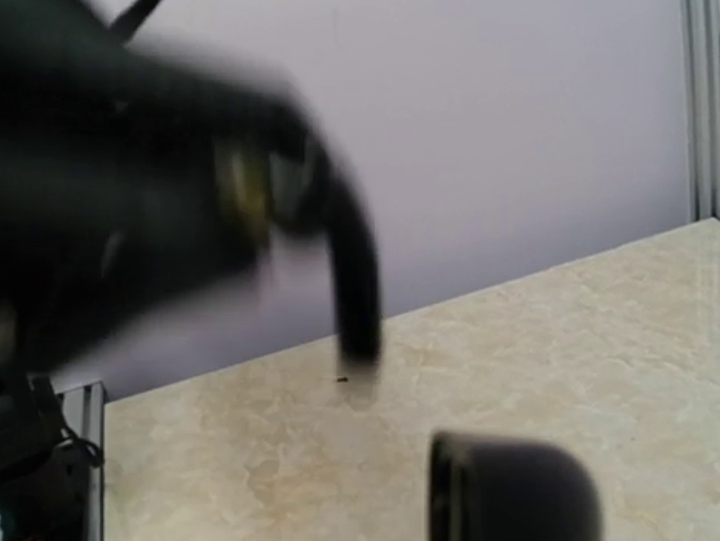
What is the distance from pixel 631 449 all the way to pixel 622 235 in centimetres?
42.2

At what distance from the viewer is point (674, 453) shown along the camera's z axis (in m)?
0.53

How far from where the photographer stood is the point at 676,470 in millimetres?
519

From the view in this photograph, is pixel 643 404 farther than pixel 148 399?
No

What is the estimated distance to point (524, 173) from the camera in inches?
33.37

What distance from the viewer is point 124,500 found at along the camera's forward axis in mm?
603

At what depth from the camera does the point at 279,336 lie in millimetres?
831

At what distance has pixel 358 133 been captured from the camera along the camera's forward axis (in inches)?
30.59

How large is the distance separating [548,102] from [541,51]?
56 millimetres

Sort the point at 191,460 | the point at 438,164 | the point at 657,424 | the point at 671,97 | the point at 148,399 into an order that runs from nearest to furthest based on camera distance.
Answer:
the point at 657,424, the point at 191,460, the point at 148,399, the point at 438,164, the point at 671,97

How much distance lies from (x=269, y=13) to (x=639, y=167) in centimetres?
46.3

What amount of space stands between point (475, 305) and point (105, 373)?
0.39 m

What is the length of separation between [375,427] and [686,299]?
1.075 ft

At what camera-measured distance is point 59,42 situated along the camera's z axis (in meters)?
0.11

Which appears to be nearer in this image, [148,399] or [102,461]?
[102,461]

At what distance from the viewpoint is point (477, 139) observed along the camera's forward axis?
81.7 cm

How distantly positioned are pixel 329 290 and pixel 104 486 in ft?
1.04

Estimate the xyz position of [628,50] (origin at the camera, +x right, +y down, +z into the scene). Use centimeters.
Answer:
(29.7, -24.4, 83.3)

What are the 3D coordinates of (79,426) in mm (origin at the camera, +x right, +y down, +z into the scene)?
(-270, 150, 722)

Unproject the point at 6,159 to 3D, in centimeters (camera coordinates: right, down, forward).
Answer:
(-4.8, -1.5, 10.1)

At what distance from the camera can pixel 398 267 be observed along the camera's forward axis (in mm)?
842

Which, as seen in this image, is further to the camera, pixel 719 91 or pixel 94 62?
pixel 719 91

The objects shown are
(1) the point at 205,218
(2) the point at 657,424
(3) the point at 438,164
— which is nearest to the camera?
(1) the point at 205,218
